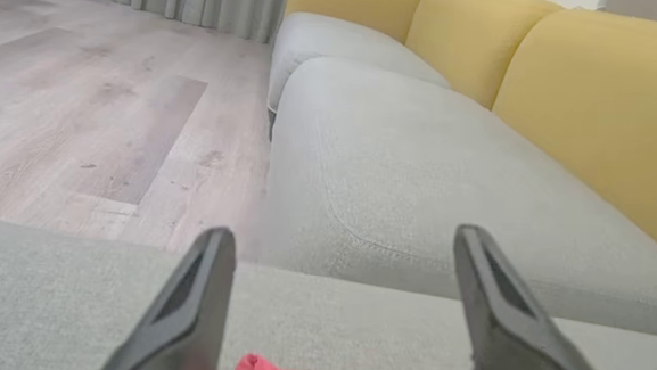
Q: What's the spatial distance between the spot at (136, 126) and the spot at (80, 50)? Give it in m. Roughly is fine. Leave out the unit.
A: 0.83
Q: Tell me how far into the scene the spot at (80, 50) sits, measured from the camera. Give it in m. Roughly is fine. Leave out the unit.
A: 2.24
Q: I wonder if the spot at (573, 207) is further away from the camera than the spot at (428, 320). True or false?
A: true
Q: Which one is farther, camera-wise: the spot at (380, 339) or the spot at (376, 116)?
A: spot at (376, 116)
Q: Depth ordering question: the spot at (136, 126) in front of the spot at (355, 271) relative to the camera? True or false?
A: false
